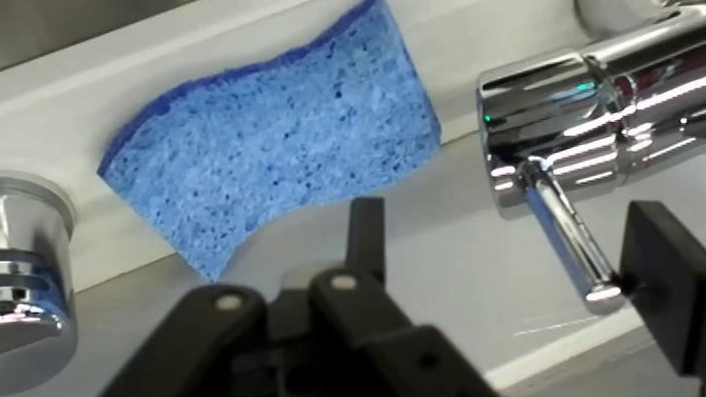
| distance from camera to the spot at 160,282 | 28 centimeters |
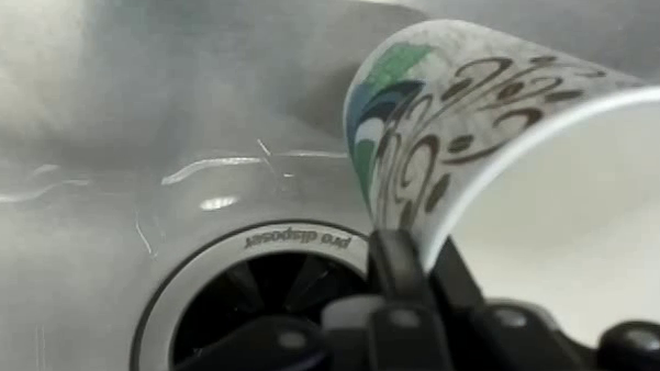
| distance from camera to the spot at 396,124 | 20 centimeters |
